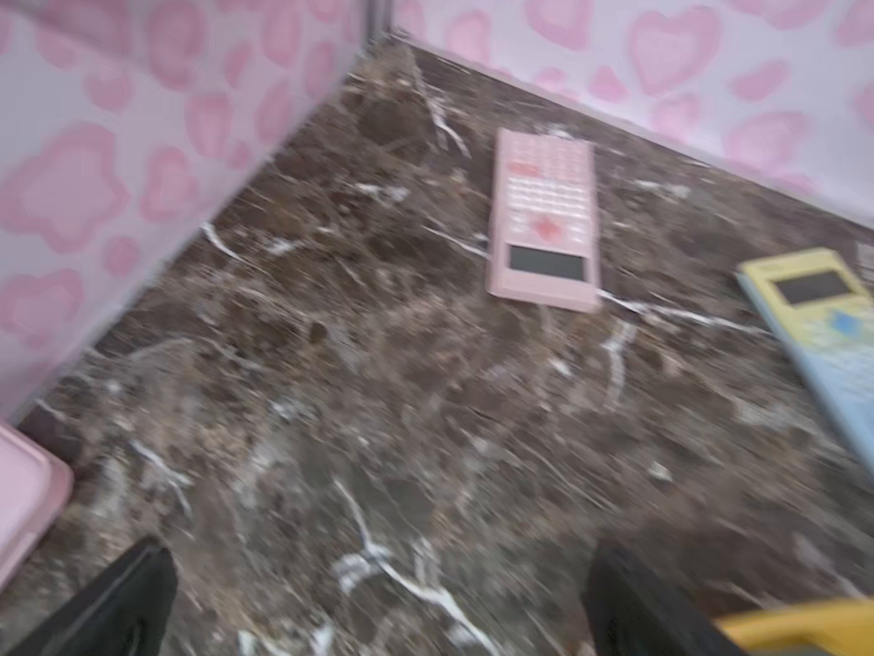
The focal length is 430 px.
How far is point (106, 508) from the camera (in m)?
0.263
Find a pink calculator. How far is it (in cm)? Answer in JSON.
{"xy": [542, 224], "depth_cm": 35.4}
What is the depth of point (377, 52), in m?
0.493
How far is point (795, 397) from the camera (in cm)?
30.2
